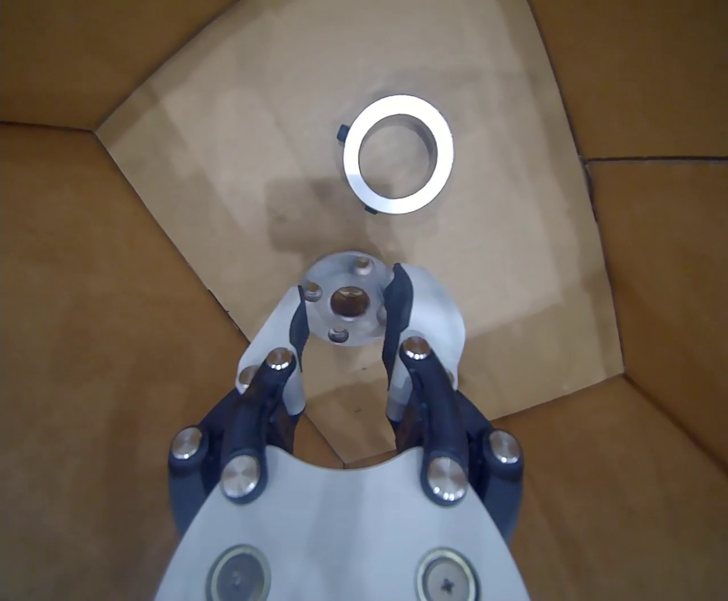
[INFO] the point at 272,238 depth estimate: 15.2 cm
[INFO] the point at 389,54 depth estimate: 11.4 cm
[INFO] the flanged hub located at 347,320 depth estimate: 12.6 cm
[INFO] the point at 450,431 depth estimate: 6.4 cm
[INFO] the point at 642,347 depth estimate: 14.2 cm
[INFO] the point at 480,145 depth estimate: 12.6 cm
